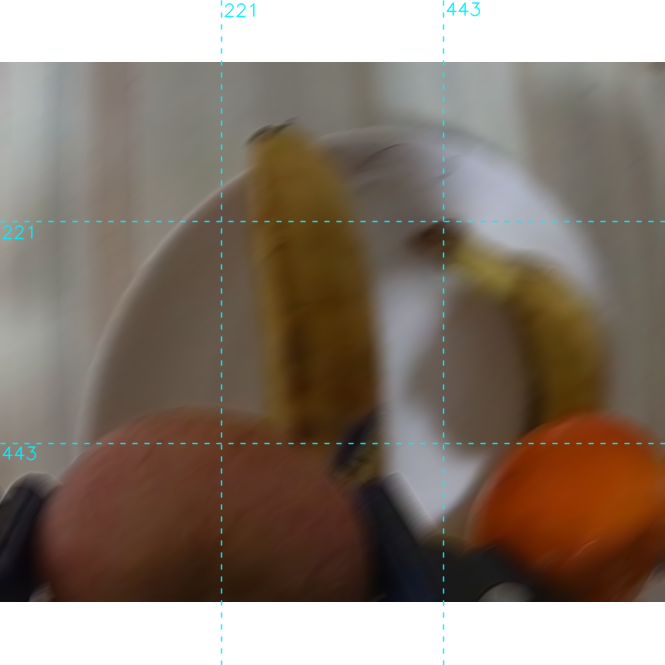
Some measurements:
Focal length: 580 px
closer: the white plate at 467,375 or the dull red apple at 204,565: dull red apple
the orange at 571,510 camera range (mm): 124
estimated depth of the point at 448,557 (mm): 89
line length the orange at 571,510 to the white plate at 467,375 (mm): 95
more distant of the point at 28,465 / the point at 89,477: point at 28,465
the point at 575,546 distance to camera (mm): 120
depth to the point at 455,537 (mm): 215
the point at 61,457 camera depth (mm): 169
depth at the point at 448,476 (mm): 214
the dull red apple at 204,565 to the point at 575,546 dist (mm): 90
